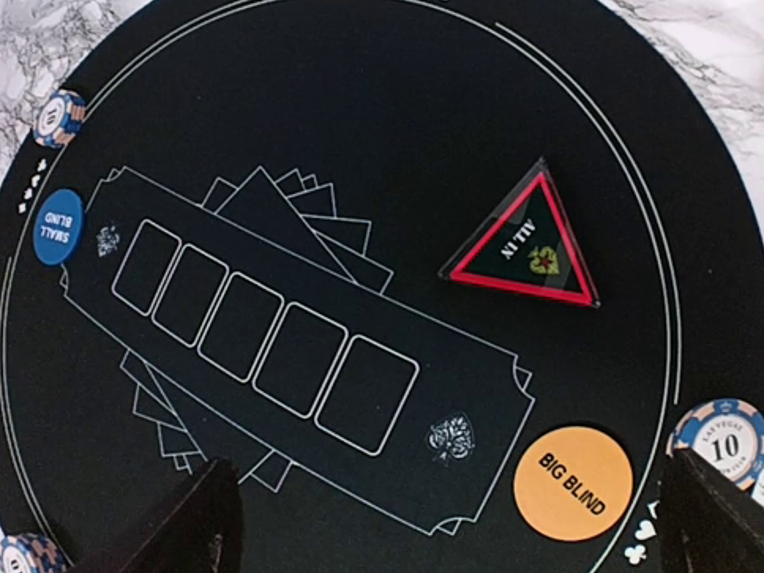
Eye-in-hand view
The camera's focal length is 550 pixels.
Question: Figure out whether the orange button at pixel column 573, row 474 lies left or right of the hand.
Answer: right

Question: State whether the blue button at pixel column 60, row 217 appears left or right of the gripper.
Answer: left

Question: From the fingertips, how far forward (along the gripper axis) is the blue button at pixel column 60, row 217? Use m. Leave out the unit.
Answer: 0.192

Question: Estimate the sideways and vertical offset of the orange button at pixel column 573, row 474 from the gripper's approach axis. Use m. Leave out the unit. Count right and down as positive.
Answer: [0.051, 0.094]

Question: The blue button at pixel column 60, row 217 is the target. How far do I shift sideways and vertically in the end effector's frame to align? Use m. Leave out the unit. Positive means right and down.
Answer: [-0.240, 0.035]

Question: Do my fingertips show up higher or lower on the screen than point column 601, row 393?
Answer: lower

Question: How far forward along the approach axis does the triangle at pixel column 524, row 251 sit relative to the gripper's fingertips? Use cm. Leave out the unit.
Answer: 13.8

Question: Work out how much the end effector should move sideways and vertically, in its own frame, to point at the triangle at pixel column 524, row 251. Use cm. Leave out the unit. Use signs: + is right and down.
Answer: [3.3, 2.6]

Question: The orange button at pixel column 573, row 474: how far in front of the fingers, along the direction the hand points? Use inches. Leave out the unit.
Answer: 2.9

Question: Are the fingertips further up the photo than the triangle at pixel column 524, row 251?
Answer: no

